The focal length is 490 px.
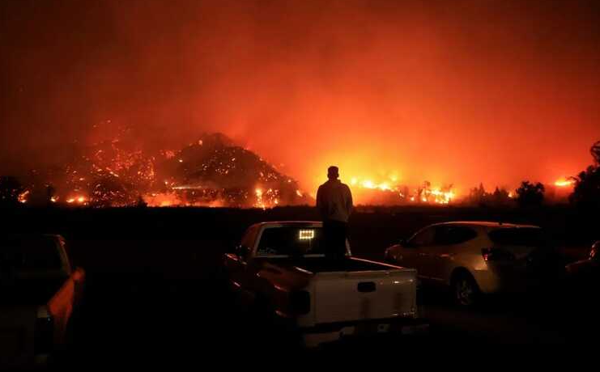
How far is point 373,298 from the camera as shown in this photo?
5236 millimetres

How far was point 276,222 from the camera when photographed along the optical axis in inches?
294

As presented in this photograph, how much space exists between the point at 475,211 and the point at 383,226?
41.4 feet

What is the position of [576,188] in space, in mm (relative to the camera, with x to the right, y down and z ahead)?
(23657, 175, 42022)

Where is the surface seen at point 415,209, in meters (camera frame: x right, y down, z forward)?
(11.63, 2.32, 49.34)

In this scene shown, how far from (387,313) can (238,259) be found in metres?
3.03

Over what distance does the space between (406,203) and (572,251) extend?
58055 mm

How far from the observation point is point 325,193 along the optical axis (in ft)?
26.1

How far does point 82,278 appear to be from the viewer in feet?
23.9

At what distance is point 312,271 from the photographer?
5.56 m

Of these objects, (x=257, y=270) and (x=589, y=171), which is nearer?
(x=257, y=270)

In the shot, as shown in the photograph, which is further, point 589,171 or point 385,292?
point 589,171

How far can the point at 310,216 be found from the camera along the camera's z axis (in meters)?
32.2

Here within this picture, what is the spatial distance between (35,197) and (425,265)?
77.7m

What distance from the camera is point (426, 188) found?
261ft

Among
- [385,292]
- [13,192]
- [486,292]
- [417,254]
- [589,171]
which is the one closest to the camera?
[385,292]

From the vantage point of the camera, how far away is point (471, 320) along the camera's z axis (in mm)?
7824

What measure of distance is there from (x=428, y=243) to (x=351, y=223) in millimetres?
17855

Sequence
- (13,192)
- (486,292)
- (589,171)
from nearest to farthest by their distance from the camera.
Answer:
(486,292) < (589,171) < (13,192)

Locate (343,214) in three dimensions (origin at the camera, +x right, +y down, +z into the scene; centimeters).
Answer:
(69, 45, 775)

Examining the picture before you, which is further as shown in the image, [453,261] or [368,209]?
[368,209]

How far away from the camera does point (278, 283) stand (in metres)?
5.59

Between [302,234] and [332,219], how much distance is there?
52cm
